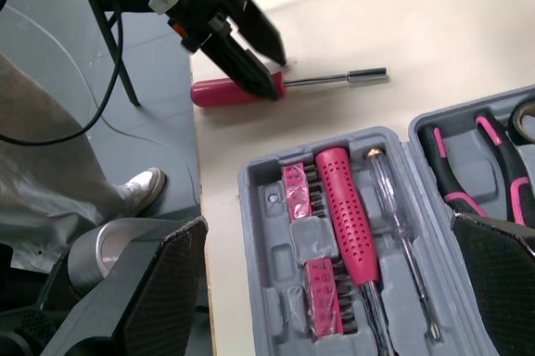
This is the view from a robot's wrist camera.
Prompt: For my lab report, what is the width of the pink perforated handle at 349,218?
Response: 0.9 in

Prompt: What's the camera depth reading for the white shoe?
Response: 46.0 in

